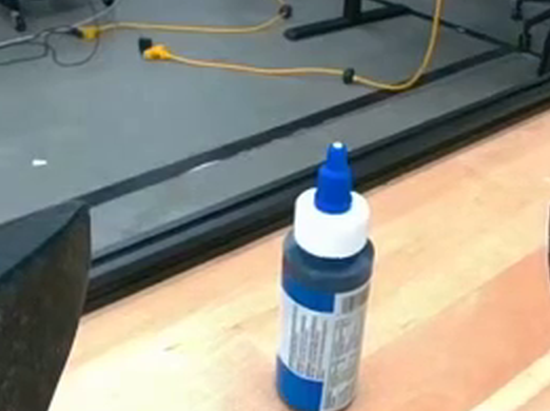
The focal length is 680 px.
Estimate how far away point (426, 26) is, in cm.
315.6
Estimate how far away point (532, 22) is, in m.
3.106
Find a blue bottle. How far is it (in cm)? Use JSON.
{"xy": [323, 289], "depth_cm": 24.7}
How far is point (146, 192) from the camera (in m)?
1.869
